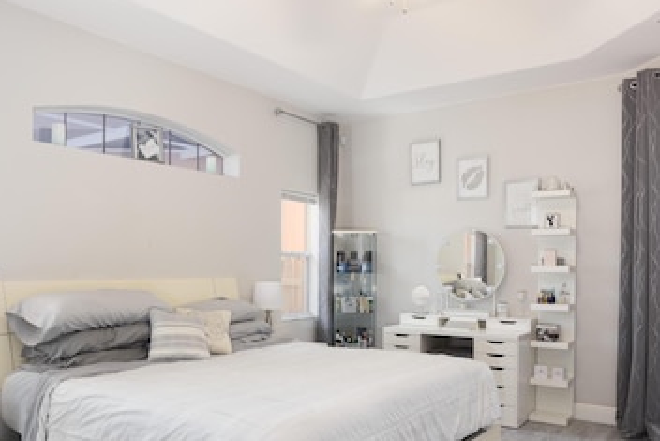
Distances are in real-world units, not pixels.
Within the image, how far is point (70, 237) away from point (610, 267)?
4.15 m

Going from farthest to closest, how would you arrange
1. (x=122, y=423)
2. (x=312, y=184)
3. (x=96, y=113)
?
(x=312, y=184), (x=96, y=113), (x=122, y=423)

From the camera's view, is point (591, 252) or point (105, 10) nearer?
point (105, 10)

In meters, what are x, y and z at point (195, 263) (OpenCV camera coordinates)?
(-1.08, 0.35, 4.53)

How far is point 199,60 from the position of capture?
4430 millimetres

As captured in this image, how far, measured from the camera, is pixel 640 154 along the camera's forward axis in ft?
14.9

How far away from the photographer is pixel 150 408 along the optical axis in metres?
2.20

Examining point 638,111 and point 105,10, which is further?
point 638,111

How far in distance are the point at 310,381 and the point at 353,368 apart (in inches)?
16.1

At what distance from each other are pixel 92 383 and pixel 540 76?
4.11m

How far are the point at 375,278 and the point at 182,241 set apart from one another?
2250mm

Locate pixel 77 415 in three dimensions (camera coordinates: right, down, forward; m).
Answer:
(-1.12, 0.87, 2.44)

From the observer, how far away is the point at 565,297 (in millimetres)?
4912

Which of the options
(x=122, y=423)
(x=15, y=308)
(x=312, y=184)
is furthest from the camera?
(x=312, y=184)

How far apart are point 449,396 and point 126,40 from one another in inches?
124

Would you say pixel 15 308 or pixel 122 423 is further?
pixel 15 308

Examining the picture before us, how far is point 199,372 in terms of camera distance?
113 inches

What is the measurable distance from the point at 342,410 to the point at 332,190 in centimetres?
383

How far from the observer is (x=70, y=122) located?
12.6 feet

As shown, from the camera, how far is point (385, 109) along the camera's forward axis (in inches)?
229

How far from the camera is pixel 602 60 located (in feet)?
15.0

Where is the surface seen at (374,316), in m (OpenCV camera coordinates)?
(0.44, 1.00, 5.86)

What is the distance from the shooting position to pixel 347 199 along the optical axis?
624cm
